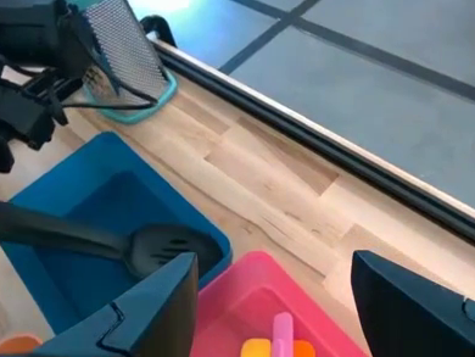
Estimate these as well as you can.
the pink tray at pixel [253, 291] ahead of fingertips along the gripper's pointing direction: 27.6 cm
